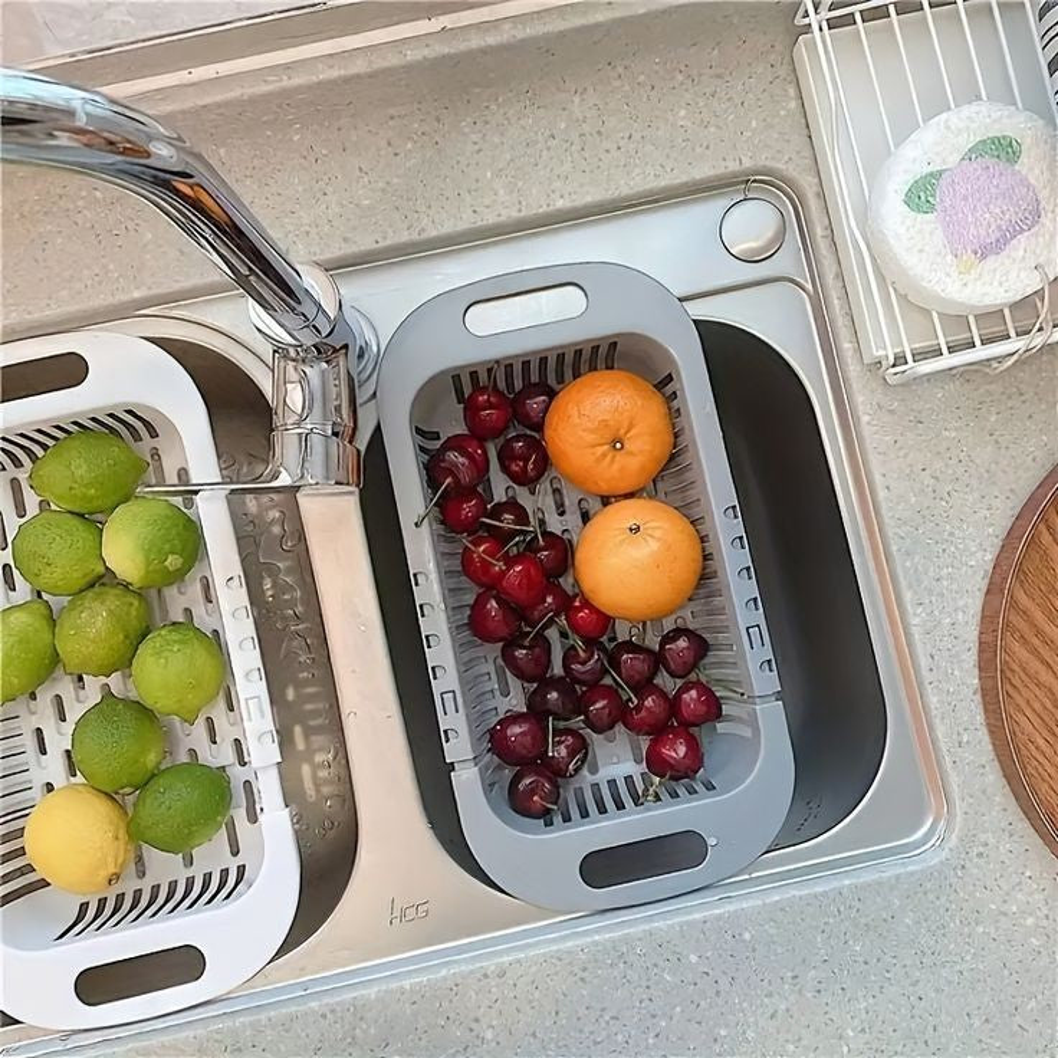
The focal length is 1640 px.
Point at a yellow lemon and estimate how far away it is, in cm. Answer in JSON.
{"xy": [78, 840], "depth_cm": 86.8}
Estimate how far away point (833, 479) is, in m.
0.914
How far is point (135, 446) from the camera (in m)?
0.930
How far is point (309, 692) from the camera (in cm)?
95.3
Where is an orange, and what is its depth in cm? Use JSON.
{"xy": [608, 433], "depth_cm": 87.7}
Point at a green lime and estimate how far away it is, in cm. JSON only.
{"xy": [88, 472], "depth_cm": 88.4}
